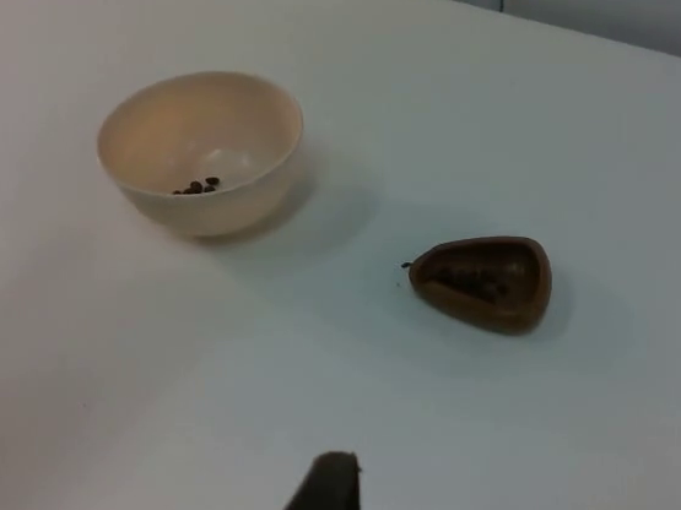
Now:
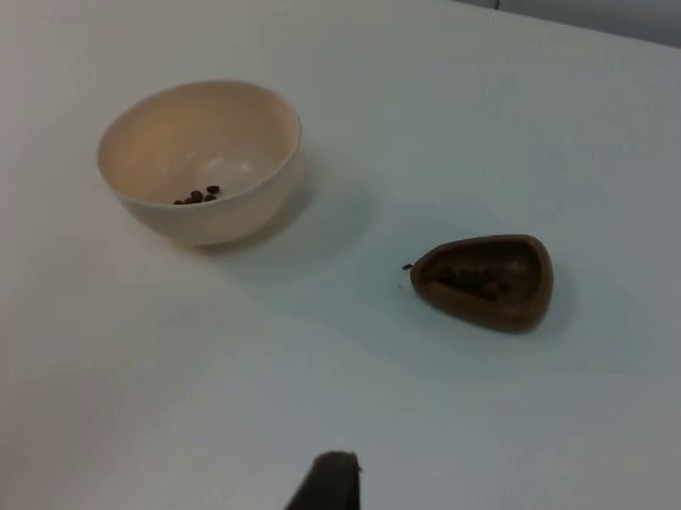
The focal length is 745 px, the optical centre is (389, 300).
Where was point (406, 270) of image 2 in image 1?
[405, 268]
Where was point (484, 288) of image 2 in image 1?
[481, 289]
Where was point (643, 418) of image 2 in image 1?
[637, 423]
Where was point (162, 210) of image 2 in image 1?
[161, 199]
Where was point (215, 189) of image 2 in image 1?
[214, 180]
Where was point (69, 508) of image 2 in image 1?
[59, 496]
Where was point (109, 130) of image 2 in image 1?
[110, 118]
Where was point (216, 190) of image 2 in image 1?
[216, 182]
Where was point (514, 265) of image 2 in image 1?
[513, 267]
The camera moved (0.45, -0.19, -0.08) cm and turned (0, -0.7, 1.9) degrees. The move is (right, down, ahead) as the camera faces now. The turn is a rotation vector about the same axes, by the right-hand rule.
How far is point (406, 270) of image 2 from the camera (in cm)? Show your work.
Match in image 1: (405, 268)
Lens distortion: small
Corrected for the turn = (405, 268) rotated by (0, 0.7, -1.9) degrees = (413, 267)
Parallax in x = 413 - 406 = 7 px, too small to triangulate
Estimated depth ≈ 53.3 cm
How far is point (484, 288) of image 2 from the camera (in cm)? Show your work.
Match in image 1: (481, 289)
Lens distortion: small
Corrected for the turn = (481, 289) rotated by (0, 0.7, -1.9) degrees = (490, 286)
Parallax in x = 490 - 484 = 6 px, too small to triangulate
Estimated depth ≈ 51.1 cm
